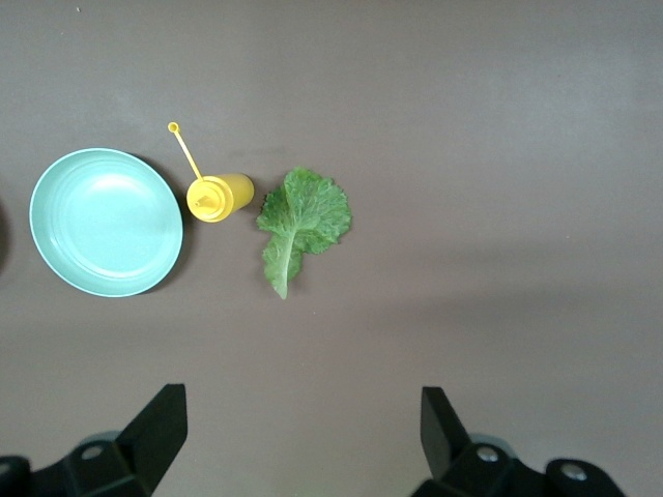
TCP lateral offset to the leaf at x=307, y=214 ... Left by 0.022 meters
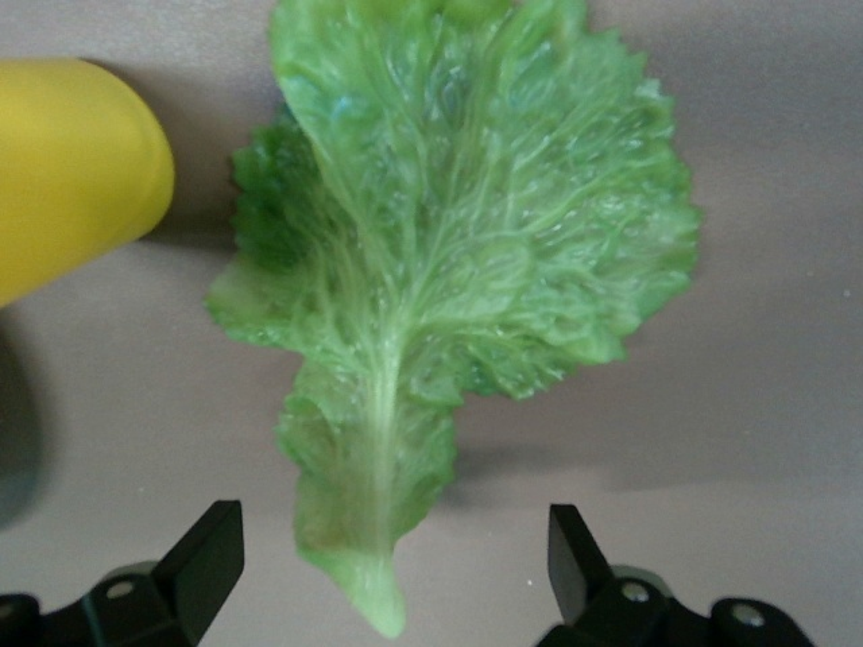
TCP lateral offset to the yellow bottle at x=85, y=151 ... Left by 0.064 meters
